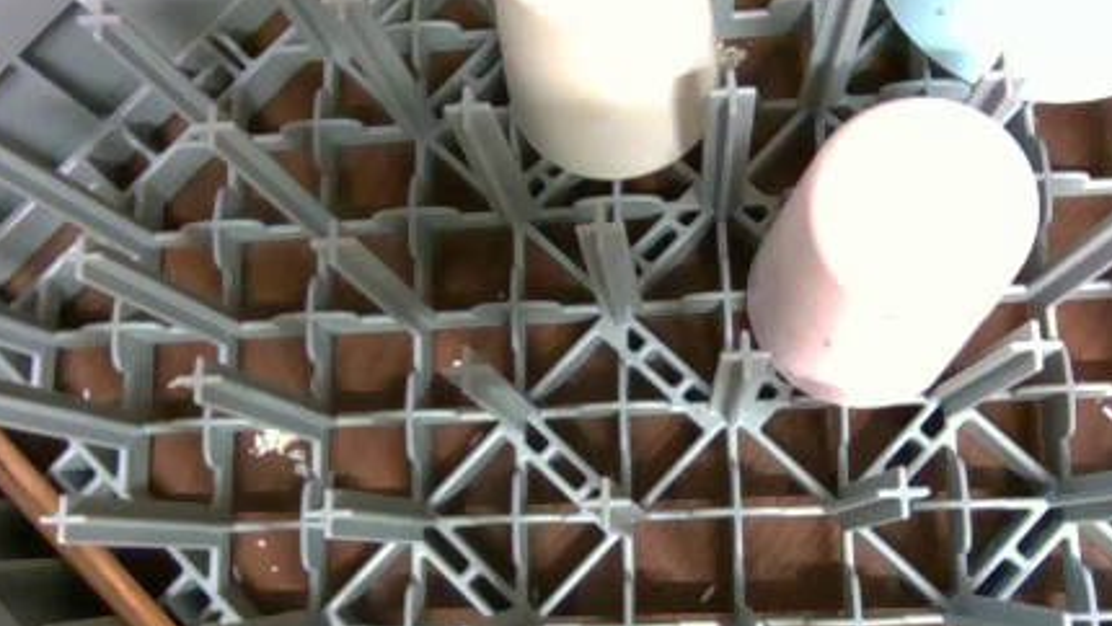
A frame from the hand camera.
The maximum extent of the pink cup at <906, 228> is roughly 4 inches.
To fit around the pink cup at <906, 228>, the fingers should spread 2 inches.
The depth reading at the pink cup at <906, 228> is 8 inches.
